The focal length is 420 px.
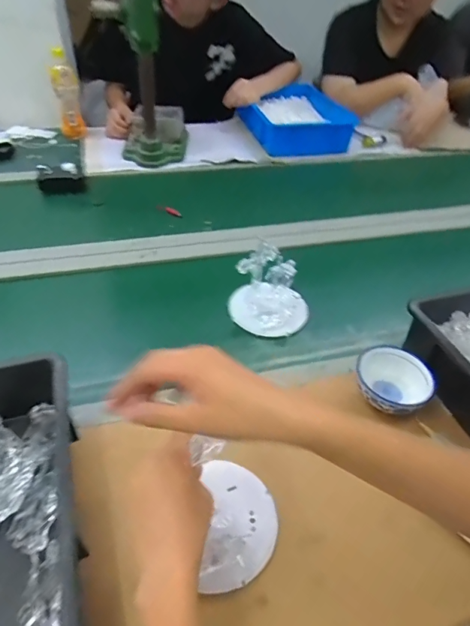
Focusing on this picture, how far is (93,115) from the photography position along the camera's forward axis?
7.244ft

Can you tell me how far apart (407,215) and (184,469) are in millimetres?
827

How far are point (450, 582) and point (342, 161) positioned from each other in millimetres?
1072

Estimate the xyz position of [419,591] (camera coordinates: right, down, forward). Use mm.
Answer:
(181, 273, 411)

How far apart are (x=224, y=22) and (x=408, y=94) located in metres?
0.678

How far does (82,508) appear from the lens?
0.456 metres

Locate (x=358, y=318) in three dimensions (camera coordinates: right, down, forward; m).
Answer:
(0.328, 0.015, 1.114)

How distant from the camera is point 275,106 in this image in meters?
1.511

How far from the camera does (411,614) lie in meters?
0.401

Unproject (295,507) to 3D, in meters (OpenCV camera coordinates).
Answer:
(0.066, 0.211, 0.455)

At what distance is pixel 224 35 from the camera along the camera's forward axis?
1.380 meters

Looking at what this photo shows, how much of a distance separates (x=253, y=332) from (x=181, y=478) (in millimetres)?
357

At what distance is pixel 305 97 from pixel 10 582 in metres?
1.586

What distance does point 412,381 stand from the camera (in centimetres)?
56.9

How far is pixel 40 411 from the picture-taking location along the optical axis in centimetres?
50.0

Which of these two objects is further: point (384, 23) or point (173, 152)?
point (384, 23)

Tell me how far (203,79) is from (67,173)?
730mm

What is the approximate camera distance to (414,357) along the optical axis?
0.573 meters

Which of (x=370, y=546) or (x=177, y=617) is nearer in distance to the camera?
(x=177, y=617)

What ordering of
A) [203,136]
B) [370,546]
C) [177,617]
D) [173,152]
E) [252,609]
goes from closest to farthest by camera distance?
[177,617], [252,609], [370,546], [173,152], [203,136]

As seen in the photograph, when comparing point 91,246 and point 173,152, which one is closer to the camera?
point 91,246

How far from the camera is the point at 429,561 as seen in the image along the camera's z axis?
423 mm

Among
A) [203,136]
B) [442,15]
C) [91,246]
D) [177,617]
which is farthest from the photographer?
[442,15]
